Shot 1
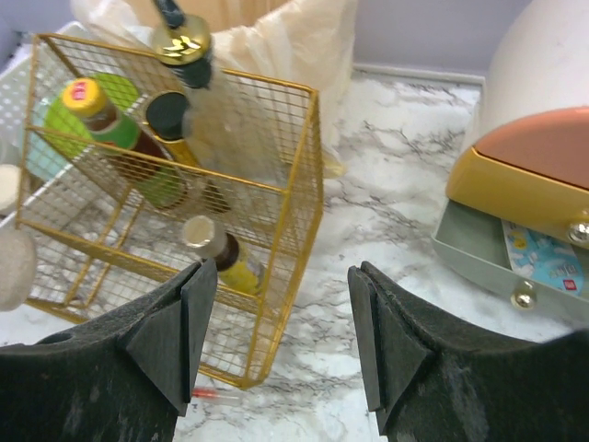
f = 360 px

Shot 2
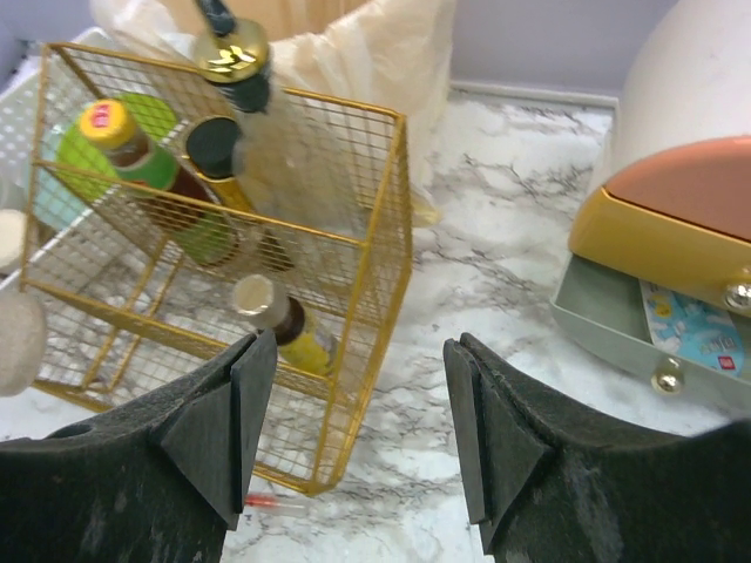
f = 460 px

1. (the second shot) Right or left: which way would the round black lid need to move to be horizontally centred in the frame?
right
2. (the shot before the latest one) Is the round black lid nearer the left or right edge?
left
